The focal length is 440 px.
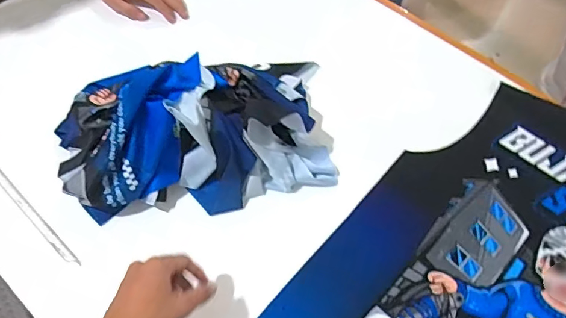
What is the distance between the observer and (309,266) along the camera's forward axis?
0.59m

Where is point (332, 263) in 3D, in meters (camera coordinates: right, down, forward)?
(0.066, 0.140, 0.591)

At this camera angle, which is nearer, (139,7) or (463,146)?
(463,146)

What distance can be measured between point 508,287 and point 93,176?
56.9cm

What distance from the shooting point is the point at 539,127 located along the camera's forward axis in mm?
732

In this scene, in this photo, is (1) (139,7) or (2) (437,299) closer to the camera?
(2) (437,299)

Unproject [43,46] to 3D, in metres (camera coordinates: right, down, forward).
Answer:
(-0.447, -0.211, 0.824)

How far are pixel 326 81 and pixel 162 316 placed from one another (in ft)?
1.55

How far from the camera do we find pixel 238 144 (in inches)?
24.03

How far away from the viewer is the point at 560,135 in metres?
0.73

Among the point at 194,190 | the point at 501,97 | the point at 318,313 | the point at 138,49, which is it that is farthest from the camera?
the point at 138,49

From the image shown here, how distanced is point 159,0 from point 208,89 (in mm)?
292

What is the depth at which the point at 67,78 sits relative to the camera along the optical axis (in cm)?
88.3

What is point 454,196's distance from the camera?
2.164 ft

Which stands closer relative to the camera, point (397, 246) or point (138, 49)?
point (397, 246)

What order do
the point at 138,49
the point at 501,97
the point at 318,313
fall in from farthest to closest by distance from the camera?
the point at 138,49 > the point at 501,97 > the point at 318,313

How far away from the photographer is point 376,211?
624 millimetres

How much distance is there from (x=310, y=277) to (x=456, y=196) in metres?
0.26

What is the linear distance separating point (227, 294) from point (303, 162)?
0.21 m

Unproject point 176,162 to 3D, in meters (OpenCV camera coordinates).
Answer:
(-0.148, 0.005, 0.614)

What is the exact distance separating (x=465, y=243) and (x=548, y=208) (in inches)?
5.94

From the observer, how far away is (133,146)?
0.58m

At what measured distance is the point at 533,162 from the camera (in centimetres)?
69.8
